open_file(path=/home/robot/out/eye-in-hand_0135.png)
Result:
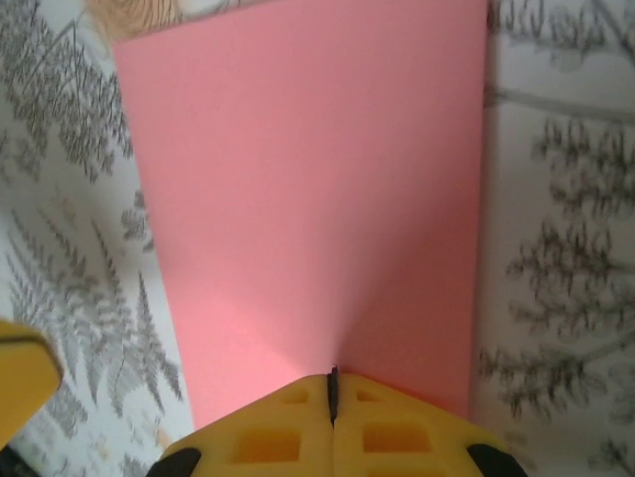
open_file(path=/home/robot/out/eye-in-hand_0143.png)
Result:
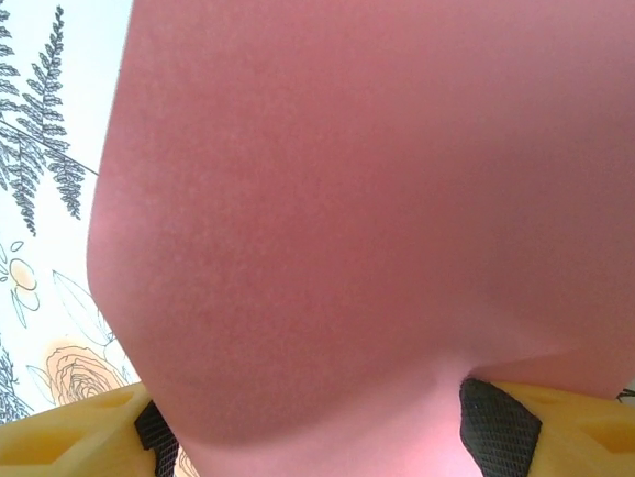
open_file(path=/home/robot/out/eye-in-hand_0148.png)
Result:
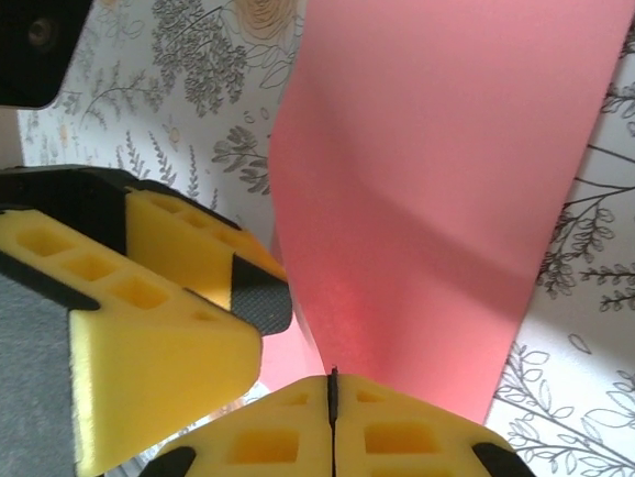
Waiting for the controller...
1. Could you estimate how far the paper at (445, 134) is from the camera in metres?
0.117 metres
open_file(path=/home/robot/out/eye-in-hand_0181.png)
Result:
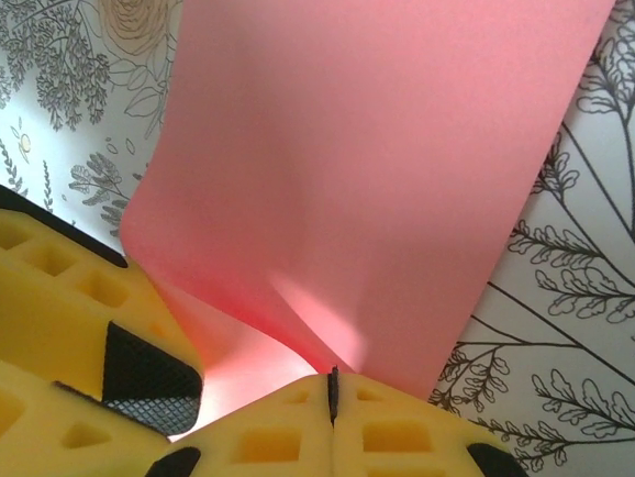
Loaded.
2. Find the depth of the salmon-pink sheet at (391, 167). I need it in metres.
0.087 metres
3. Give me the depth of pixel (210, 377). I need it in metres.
0.124 metres
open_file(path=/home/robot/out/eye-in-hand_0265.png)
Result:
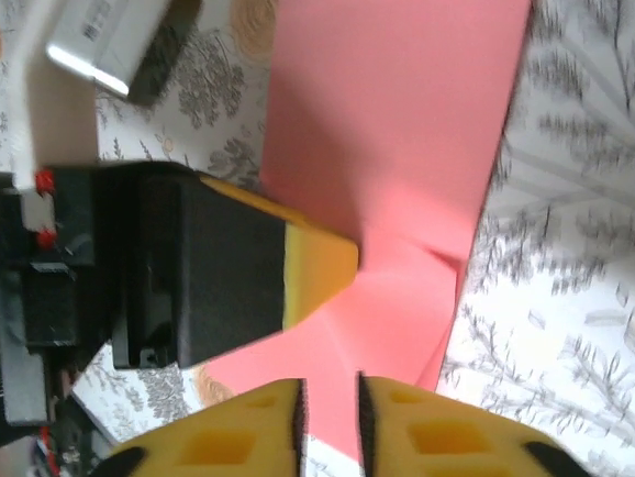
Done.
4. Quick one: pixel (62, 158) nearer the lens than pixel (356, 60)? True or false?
true
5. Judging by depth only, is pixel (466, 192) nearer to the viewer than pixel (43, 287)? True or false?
false
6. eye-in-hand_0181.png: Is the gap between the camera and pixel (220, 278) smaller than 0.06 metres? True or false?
false
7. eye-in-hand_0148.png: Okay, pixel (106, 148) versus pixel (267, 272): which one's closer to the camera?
pixel (267, 272)
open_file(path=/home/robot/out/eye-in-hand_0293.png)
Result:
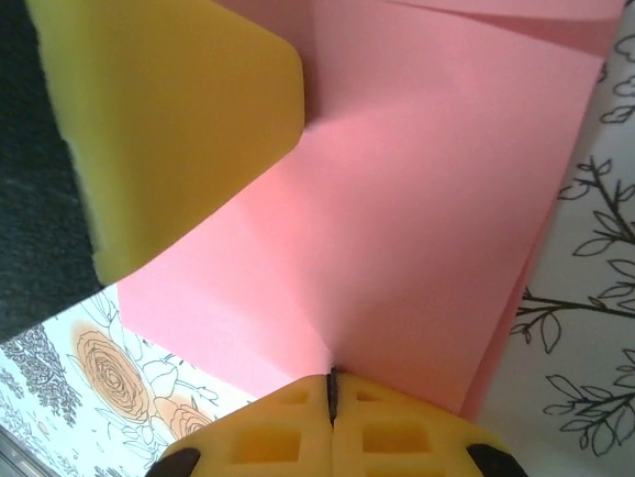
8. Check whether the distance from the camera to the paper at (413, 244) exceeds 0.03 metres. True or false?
true
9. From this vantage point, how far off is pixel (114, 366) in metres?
0.148 metres
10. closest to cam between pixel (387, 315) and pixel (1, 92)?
pixel (1, 92)
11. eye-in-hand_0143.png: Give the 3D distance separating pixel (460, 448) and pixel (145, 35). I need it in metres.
0.108 metres
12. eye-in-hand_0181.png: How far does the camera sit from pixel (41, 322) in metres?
0.087 metres
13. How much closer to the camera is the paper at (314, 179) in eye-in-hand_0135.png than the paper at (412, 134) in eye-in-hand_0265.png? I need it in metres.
0.057 metres
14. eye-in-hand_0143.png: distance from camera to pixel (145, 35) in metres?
0.080 metres
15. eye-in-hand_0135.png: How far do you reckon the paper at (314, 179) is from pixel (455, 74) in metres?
0.034 metres
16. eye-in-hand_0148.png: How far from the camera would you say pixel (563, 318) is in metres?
0.103 metres
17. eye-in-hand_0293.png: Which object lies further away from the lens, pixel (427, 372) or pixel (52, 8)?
pixel (427, 372)
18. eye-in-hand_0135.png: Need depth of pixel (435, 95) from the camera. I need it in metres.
0.068 metres
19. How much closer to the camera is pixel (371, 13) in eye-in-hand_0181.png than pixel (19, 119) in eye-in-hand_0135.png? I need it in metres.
0.077 metres
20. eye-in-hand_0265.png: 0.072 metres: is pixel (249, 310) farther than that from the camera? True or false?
true
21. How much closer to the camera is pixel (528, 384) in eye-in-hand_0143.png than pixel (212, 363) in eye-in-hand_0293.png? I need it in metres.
0.031 metres
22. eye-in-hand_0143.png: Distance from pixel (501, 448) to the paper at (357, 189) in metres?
0.059 metres
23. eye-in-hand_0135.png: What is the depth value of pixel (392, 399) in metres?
0.077 metres
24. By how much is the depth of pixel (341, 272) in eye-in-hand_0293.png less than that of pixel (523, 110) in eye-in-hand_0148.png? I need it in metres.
0.021 metres
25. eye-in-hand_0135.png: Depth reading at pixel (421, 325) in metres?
0.083 metres
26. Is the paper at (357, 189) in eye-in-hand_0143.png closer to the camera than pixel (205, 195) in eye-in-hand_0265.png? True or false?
true
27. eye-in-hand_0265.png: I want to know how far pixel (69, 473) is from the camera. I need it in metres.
0.398 metres
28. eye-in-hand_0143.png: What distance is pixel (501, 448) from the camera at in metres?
0.084 metres
